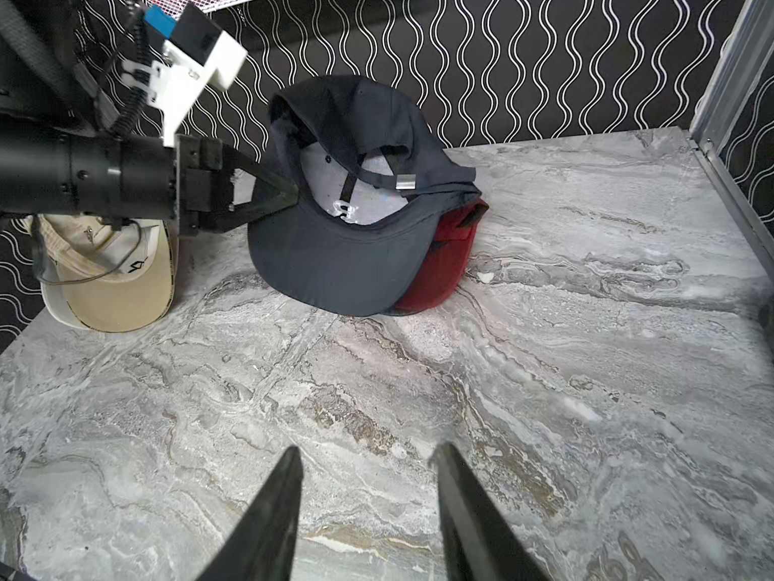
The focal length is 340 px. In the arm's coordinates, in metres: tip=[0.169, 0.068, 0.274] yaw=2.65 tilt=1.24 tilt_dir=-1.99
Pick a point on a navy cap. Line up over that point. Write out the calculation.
Navy cap: at (338, 257)
Going straight down, the gripper lands at: (446, 571)
Offset right in the image: about -0.068 m
Offset up in the image: about 0.223 m
Image right, in the arm's axes = (cos(yaw), sin(yaw)) = (cos(2.65), sin(2.65)) = (-0.882, 0.472)
Image up, in the arm's axes = (-sin(yaw), cos(yaw)) = (-0.472, -0.882)
Move = offset right * image right + offset up * image up = -0.068 * (-0.882, 0.472) + 0.223 * (-0.472, -0.882) = (-0.045, -0.229) m
Goal = tip + move = (0.169, 0.068) + (-0.045, -0.229) = (0.124, -0.161) m
Length of the move = sqrt((-0.045)^2 + (-0.229)^2) = 0.233 m
Lined up before the move (within 0.02 m)? 0.233 >= 0.02, so no
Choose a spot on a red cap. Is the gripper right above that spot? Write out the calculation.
Red cap: at (443, 257)
Going straight down, the gripper lands at: (446, 571)
Offset right in the image: about 0.041 m
Offset up in the image: about 0.302 m
Image right, in the arm's axes = (cos(yaw), sin(yaw)) = (cos(2.65), sin(2.65)) = (-0.882, 0.472)
Image up, in the arm's axes = (-sin(yaw), cos(yaw)) = (-0.472, -0.882)
Move = offset right * image right + offset up * image up = 0.041 * (-0.882, 0.472) + 0.302 * (-0.472, -0.882) = (-0.179, -0.247) m
Goal = tip + move = (0.169, 0.068) + (-0.179, -0.247) = (-0.010, -0.179) m
Length of the move = sqrt((-0.179)^2 + (-0.247)^2) = 0.305 m
Lined up (within 0.02 m)? 0.305 >= 0.02, so no
